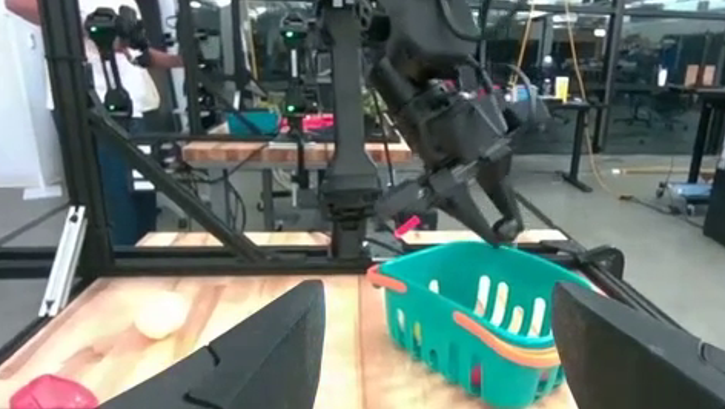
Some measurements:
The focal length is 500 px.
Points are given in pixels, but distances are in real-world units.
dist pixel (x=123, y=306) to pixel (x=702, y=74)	183 in
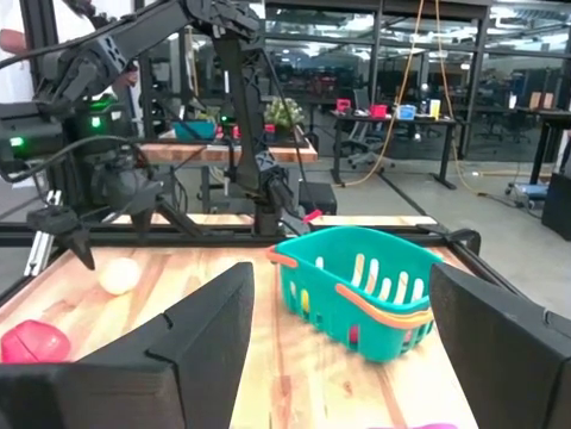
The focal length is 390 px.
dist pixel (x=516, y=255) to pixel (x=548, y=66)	122 in
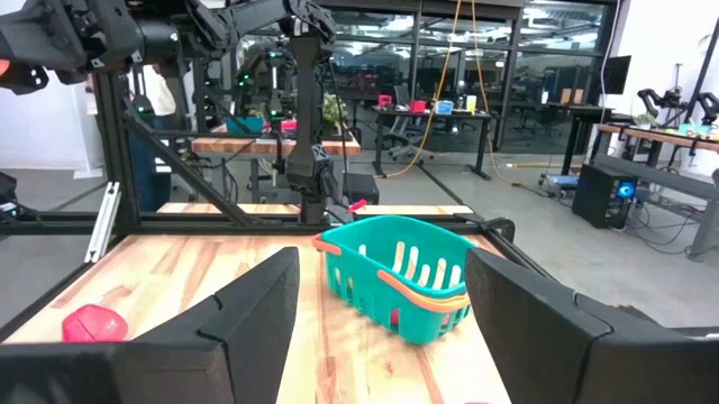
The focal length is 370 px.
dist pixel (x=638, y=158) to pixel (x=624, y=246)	44 in
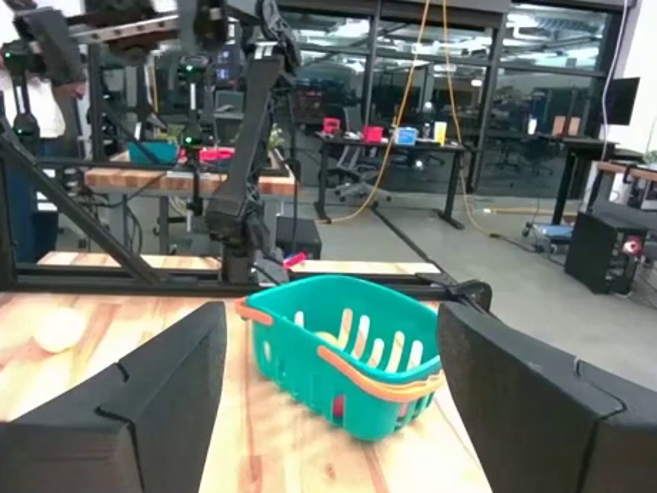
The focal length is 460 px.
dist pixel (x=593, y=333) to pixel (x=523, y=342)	123 in
